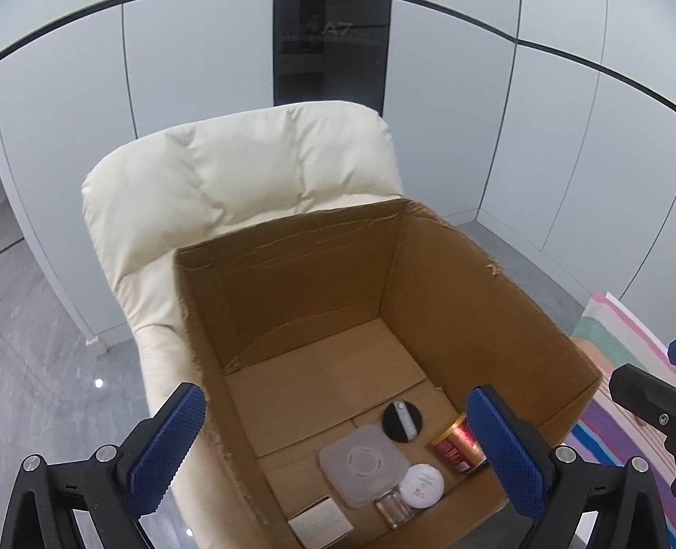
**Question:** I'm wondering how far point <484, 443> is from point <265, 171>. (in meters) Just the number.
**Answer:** 0.455

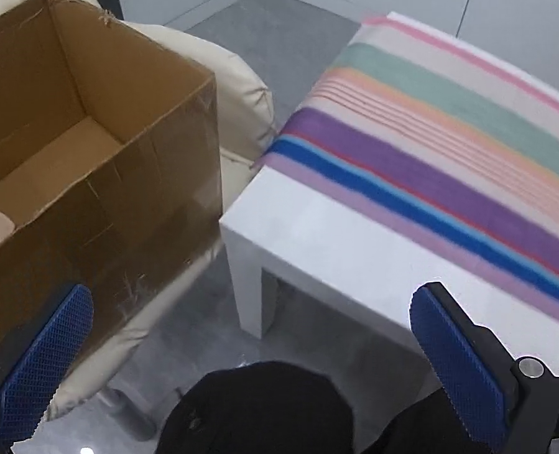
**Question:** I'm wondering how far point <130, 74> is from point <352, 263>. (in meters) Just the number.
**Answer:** 0.287

